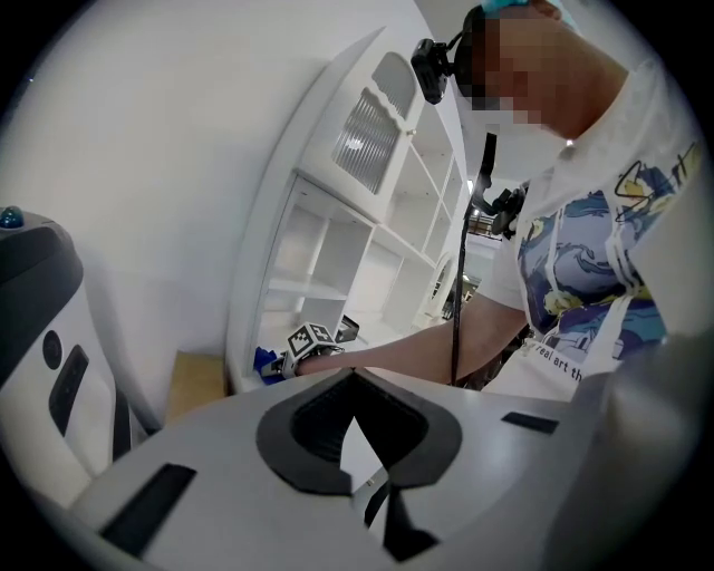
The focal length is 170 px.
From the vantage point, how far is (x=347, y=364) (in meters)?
0.294

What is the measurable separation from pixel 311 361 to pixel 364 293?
698mm

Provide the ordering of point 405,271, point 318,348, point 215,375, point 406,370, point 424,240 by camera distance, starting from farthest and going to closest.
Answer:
point 405,271 → point 424,240 → point 215,375 → point 318,348 → point 406,370

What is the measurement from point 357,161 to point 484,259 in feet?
12.951

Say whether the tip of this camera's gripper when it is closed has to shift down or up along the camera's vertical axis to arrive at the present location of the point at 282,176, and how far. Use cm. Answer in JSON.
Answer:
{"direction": "up", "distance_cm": 28.3}

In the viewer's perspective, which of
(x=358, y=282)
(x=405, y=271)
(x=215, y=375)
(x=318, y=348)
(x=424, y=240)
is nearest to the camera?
(x=318, y=348)

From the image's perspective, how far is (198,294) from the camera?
0.417 metres

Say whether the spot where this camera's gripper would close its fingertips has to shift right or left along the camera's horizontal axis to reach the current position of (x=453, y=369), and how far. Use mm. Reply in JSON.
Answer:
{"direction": "right", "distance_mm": 151}

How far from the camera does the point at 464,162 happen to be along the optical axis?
53.00 inches

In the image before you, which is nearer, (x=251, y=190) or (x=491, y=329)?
(x=491, y=329)

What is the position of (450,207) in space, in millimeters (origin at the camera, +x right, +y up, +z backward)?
(594, 488, -915)

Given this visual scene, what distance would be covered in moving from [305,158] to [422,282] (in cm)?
96.6

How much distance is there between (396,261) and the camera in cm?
109.7

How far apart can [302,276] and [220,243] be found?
0.292 meters

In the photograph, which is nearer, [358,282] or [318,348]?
[318,348]

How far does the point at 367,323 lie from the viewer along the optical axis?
1.051 m

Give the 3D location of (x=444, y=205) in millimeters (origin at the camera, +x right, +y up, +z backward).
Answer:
(468, 420, -770)

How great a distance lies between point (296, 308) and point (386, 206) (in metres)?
0.531

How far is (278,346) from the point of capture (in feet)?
1.759

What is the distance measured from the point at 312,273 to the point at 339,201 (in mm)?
351

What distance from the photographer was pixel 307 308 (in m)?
0.666

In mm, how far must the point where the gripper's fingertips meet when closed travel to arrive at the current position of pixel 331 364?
220

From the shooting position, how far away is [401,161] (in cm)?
43.4

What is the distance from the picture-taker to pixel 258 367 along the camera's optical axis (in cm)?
38.7

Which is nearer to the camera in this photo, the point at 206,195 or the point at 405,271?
the point at 206,195

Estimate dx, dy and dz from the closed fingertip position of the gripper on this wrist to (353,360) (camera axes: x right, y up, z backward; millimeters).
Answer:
(-11, -85, -185)

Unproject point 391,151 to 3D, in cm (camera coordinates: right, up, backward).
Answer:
(10.4, 38.8, -40.2)
